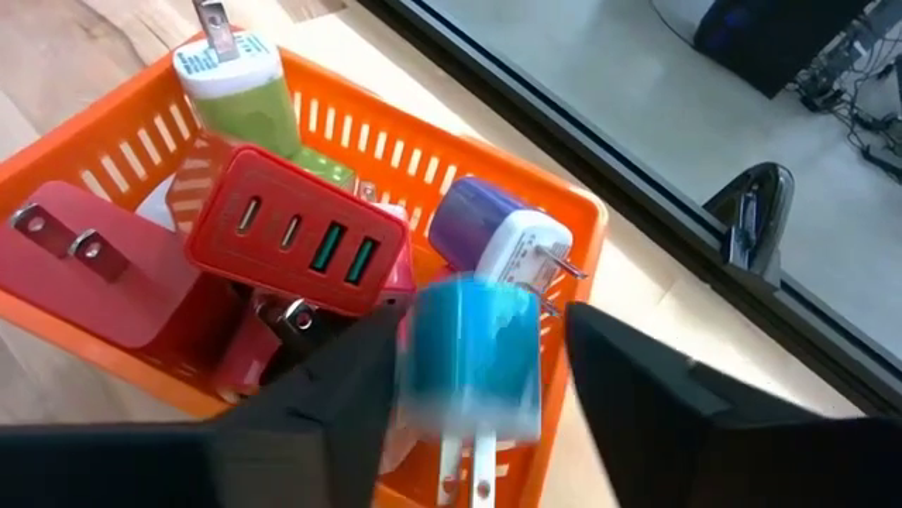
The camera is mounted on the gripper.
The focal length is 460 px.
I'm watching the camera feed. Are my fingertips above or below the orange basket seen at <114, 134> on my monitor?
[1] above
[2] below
2
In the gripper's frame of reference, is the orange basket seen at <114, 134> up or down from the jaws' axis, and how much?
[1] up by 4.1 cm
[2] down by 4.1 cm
1
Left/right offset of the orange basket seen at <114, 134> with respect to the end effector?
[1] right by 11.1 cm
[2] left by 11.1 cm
2
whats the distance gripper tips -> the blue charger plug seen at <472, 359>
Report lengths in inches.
0.3 in.
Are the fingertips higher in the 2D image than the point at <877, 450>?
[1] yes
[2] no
1
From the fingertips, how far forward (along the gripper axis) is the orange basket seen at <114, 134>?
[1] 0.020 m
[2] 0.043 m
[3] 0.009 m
2
